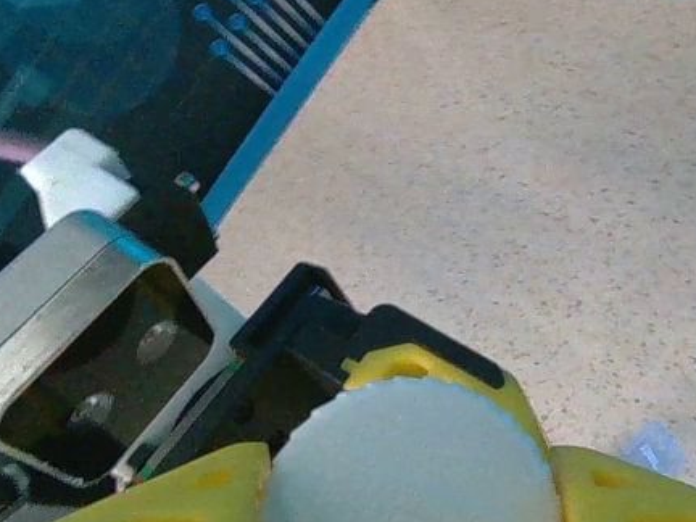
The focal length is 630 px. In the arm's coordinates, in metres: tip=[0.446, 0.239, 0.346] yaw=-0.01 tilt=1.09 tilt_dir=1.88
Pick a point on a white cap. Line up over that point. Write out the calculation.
White cap: at (410, 503)
Spot straight below the gripper: (412, 482)
Gap right in the picture ~ 0.007 m
Gap up in the picture ~ -0.006 m
Picture right, in the arm's axes = (cos(yaw), sin(yaw)) = (cos(-0.01), sin(-0.01)) = (1.000, -0.010)
Picture up, in the arm's axes = (-sin(yaw), cos(yaw)) = (0.010, 1.000)
Move = gap right * picture right + gap up * picture up = 0.007 * (1.000, -0.010) + (-0.006) * (0.010, 1.000) = (0.007, -0.006) m
Target = tip + move = (0.446, 0.239) + (0.007, -0.006) = (0.453, 0.233) m
Length of the move = sqrt(0.007**2 + (-0.006)**2) = 0.009 m
Lined up before the move (within 0.02 m)? 0.009 < 0.02, so yes
